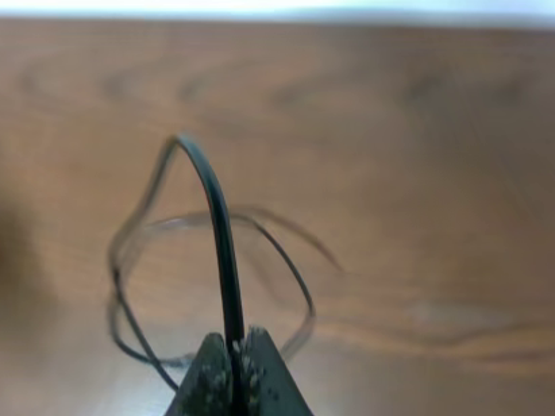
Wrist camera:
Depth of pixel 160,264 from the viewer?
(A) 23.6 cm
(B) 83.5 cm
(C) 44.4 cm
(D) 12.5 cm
(C) 44.4 cm

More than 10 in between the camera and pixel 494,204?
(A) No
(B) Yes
(B) Yes

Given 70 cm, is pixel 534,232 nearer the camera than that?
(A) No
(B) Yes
(B) Yes

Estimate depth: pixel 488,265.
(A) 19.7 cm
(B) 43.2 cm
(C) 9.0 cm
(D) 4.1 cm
(B) 43.2 cm

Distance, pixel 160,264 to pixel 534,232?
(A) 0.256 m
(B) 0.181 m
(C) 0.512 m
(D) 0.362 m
(D) 0.362 m

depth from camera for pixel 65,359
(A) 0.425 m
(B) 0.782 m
(A) 0.425 m

